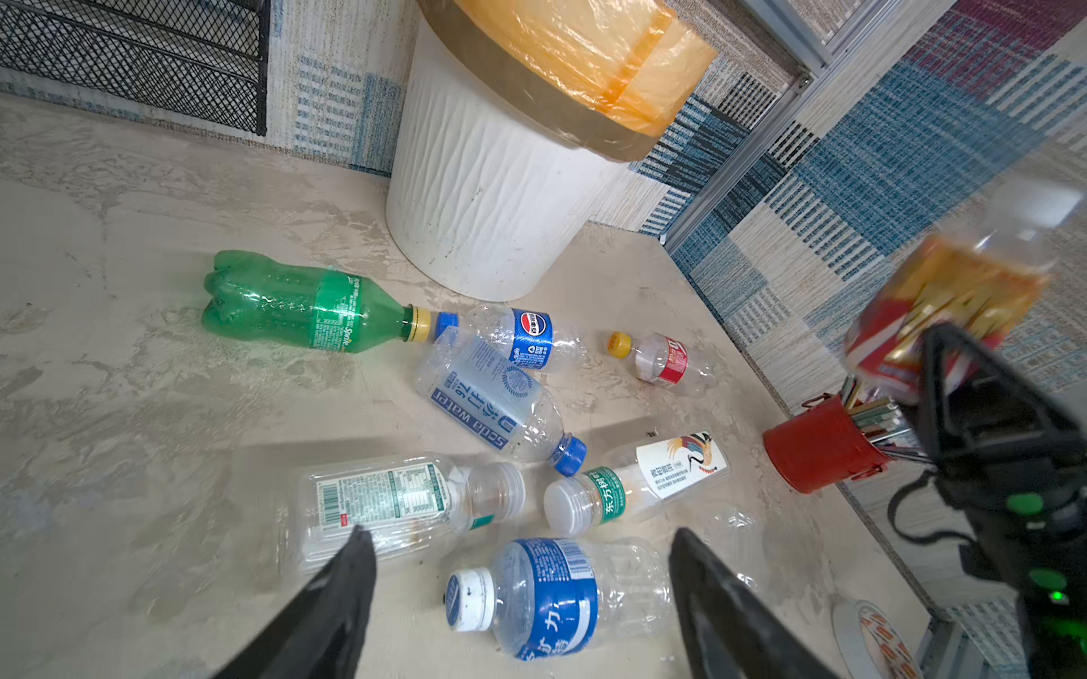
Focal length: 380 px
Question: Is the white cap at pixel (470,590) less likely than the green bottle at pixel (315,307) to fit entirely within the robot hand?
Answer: no

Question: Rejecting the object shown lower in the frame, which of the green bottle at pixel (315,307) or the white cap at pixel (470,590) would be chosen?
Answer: the green bottle

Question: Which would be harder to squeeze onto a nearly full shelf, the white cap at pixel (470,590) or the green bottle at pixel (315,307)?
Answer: the green bottle

